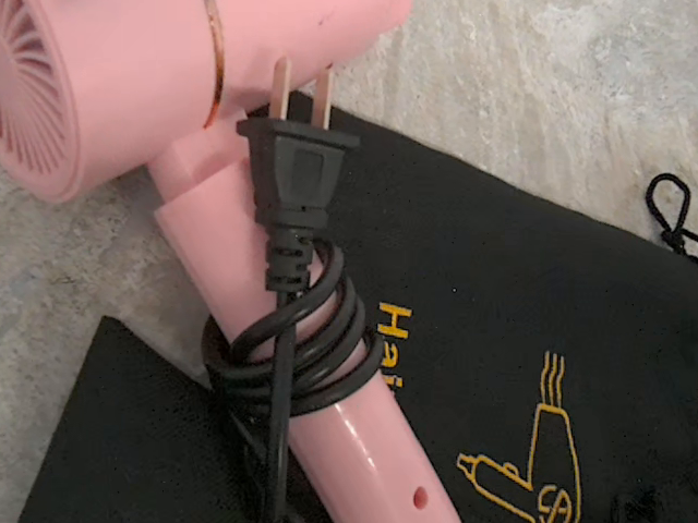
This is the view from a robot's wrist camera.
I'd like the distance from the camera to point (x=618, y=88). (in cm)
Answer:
The depth is 37.8 cm.
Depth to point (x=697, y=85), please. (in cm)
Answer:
Its depth is about 42.7 cm.
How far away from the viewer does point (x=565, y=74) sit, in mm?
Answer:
Close to 354 mm.
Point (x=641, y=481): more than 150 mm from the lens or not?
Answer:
Yes
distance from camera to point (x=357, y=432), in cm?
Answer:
Approximately 19.7 cm.
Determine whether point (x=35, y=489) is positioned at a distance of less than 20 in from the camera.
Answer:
Yes
